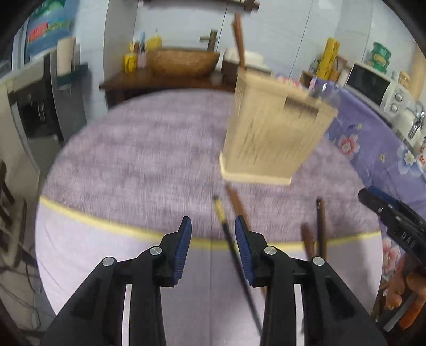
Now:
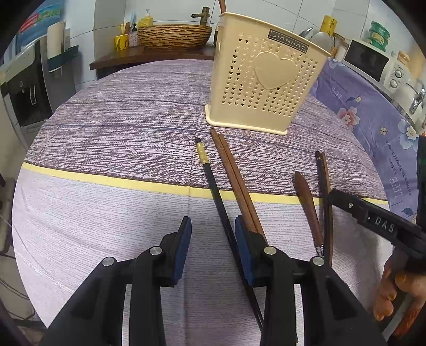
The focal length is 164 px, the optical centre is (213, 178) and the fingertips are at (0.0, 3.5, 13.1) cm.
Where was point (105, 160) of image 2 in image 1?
[133, 213]
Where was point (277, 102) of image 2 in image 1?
[285, 158]
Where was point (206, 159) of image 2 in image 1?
[223, 218]
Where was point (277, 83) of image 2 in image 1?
[287, 143]
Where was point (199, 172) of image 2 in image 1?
[218, 229]
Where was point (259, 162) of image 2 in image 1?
[267, 215]
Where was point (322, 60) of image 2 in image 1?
[329, 121]
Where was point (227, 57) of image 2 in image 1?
[245, 123]
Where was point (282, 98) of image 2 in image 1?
[290, 155]
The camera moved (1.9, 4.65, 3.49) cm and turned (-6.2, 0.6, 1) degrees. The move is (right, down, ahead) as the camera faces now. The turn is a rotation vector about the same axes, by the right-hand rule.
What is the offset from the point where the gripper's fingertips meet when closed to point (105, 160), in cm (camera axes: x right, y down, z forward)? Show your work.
In image 1: (133, 213)
Lens distortion: too large to triangulate
Estimated depth ≈ 15.4 cm
Right of the camera ≈ -12.2 cm
Down from the camera ≈ -2.0 cm
Offset = (right, down, depth) - fingertips = (-12.2, -2.0, 15.4) - (0.0, 3.5, 13.1) = (-12.2, -5.5, 2.3) cm
Between the fingers? no
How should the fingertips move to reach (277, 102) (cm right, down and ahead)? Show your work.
In image 1: (285, 158)
Lens distortion: too large to triangulate
Estimated depth ≈ 19.1 cm
Right of the camera ≈ 8.6 cm
Down from the camera ≈ -10.3 cm
Offset = (right, down, depth) - fingertips = (8.6, -10.3, 19.1) - (0.0, 3.5, 13.1) = (8.6, -13.8, 6.0) cm
Between the fingers? no
